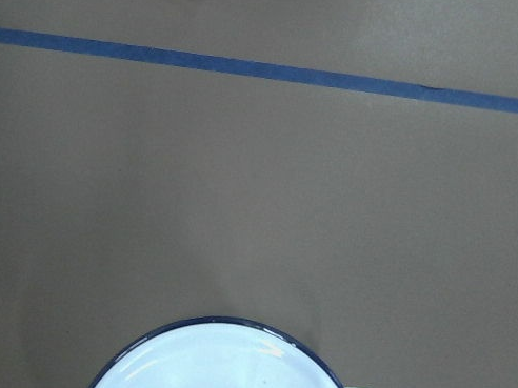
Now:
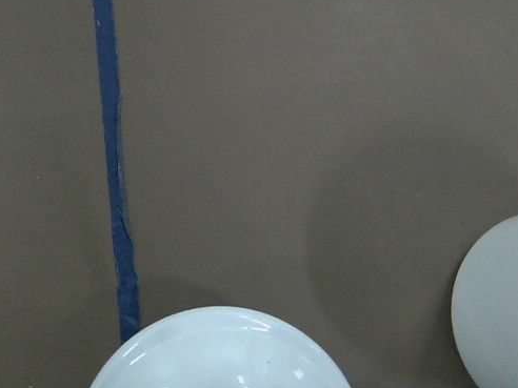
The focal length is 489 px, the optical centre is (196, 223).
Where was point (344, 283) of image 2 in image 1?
[60, 334]
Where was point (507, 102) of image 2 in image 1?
[244, 219]
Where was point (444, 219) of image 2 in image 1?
[158, 303]
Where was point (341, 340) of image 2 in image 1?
[43, 378]
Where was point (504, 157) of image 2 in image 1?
[225, 264]
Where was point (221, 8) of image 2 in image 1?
[30, 90]
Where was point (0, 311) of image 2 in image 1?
out of view
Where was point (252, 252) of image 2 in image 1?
out of view
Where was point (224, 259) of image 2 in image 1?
out of view
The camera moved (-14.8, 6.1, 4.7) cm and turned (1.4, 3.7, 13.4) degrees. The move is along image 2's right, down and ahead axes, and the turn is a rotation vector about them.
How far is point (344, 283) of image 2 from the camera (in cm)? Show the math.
In image 1: (60, 334)
Lens distortion: small
Corrected for the turn = (60, 334) rotated by (-1.4, -3.7, -13.4) degrees = (56, 382)
Disparity in x = 56 − 344 = -288 px
Pixels from centre = 56 − 196 = -140 px
Depth = (focal length × move right − pixels from centre × move ahead) ÷ disparity = (489 × (-14.8) − (-140) × 4.7) ÷ (-288) = (-7237.2 − (-658)) ÷ (-288) = -6579.2 ÷ (-288) = 22.8 cm
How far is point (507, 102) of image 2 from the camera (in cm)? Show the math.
In image 1: (244, 219)
Lens distortion: small
Corrected for the turn = (244, 219) rotated by (-1.4, -3.7, -13.4) degrees = (212, 224)
Disparity in x = 212 − 507 = -295 px
Pixels from centre = 212 − 196 = 16 px
Depth = (focal length × move right − pixels from centre × move ahead) ÷ disparity = (489 × (-14.8) − 16 × 4.7) ÷ (-295) = (-7237.2 − 75.2) ÷ (-295) = -7312.4 ÷ (-295) = 24.8 cm
